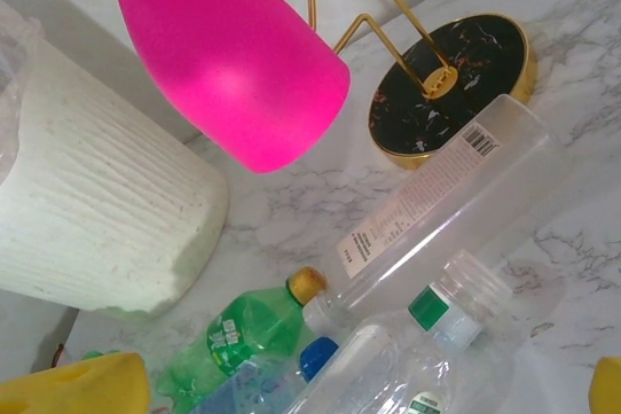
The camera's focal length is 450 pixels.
Side of the blue cap at [314, 357] the gripper is on (as seen in the image): right
Relative to the green bottle at [260, 322], the gripper is on the right.
